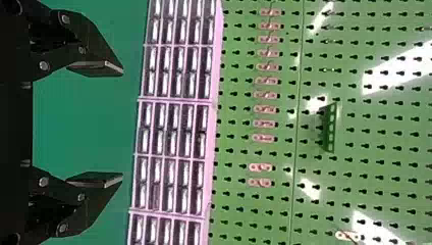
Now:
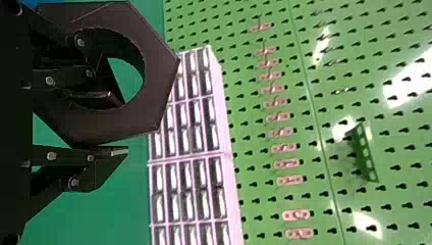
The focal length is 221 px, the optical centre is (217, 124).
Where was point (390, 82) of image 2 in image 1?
[371, 72]
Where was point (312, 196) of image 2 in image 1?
[278, 155]
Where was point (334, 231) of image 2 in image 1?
[287, 184]
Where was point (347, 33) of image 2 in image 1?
[351, 15]
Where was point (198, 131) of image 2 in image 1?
[192, 78]
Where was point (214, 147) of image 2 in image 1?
[204, 96]
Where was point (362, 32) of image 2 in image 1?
[363, 18]
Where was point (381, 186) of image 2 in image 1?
[334, 156]
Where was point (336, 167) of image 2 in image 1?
[304, 135]
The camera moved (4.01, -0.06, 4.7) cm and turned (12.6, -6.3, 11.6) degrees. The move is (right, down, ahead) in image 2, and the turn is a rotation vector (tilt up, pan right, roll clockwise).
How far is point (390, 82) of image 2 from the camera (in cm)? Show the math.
Match in image 1: (371, 72)
Lens distortion: small
Corrected for the turn = (371, 72) rotated by (-12.6, 6.3, -11.6) degrees = (392, 86)
Disparity in y = 86 - 82 = 4 px, too small to triangulate
Estimated depth ≈ 65.9 cm
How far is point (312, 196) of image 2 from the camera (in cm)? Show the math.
Match in image 1: (278, 155)
Lens distortion: small
Corrected for the turn = (278, 155) rotated by (-12.6, 6.3, -11.6) degrees = (320, 192)
Disparity in x = 320 - 312 = 8 px, too small to triangulate
Estimated depth ≈ 63.5 cm
